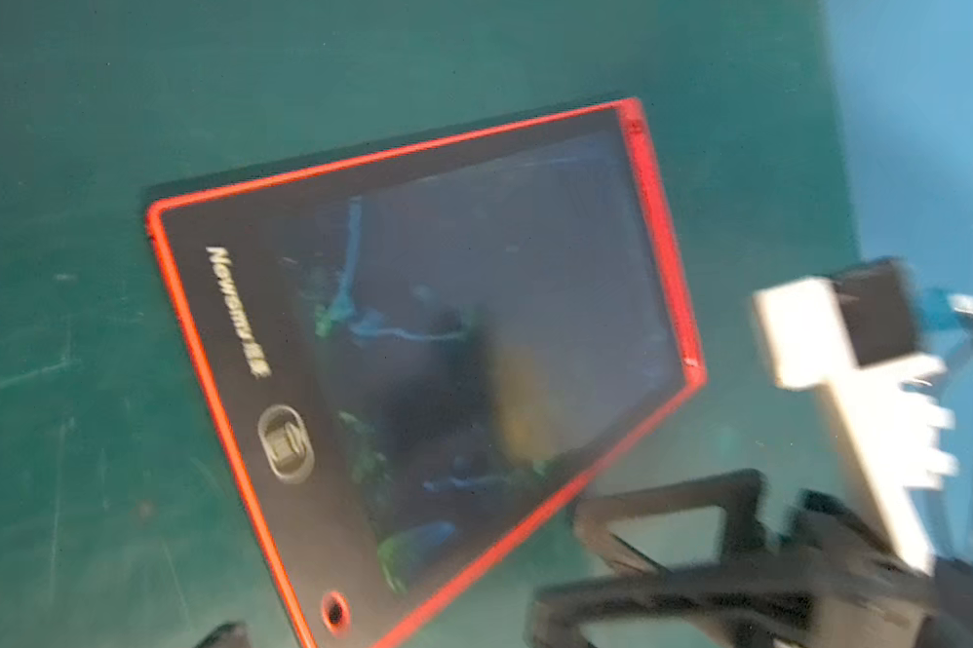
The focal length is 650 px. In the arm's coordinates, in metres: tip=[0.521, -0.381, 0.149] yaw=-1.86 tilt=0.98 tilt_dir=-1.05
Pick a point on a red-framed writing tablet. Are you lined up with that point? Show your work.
Red-framed writing tablet: at (428, 377)
Spot straight below the gripper: (253, 507)
Offset right in the image ≈ 0.054 m
Offset up in the image ≈ 0.033 m
Image right, in the arm's axes = (cos(yaw), sin(yaw)) = (cos(-1.86), sin(-1.86)) = (-0.285, -0.958)
Image up, in the arm's axes = (-sin(yaw), cos(yaw)) = (0.958, -0.285)
Move = offset right × image right + offset up × image up = 0.054 × (-0.285, -0.958) + 0.033 × (0.958, -0.285) = (0.016, -0.061) m
New position = tip + move = (0.521, -0.381) + (0.016, -0.061) = (0.537, -0.442) m
Distance to move = √(0.016² + (-0.061)²) = 0.063 m
Lined up (within 0.02 m)? 0.063 ≥ 0.02, so no
